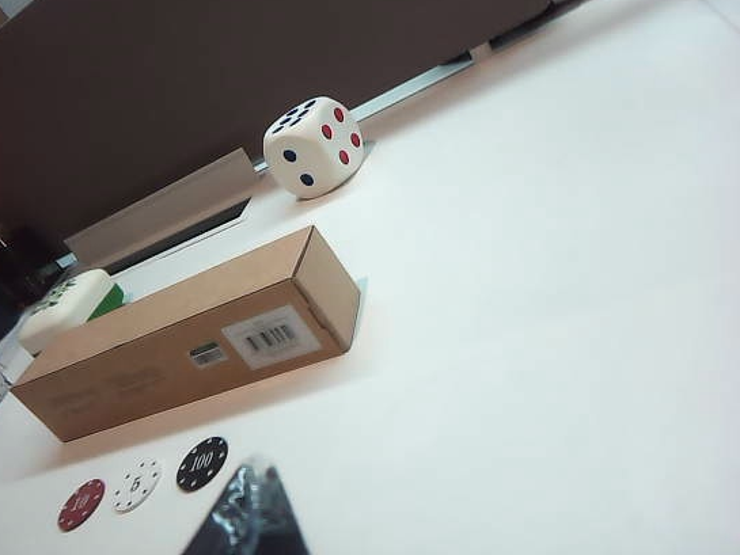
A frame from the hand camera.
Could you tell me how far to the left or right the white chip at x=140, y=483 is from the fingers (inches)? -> left: 4.4 inches
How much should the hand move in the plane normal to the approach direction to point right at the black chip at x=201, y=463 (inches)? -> left: 2.6 inches and down: 9.9 inches
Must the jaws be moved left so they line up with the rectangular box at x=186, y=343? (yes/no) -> yes
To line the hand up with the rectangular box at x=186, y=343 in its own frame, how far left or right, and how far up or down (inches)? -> left: 3.4 inches and down: 8.5 inches
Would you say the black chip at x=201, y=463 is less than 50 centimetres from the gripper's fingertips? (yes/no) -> yes
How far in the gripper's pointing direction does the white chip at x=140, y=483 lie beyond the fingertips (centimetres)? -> about 20.0 centimetres
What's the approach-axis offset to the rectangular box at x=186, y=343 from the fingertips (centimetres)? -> about 26.3 centimetres
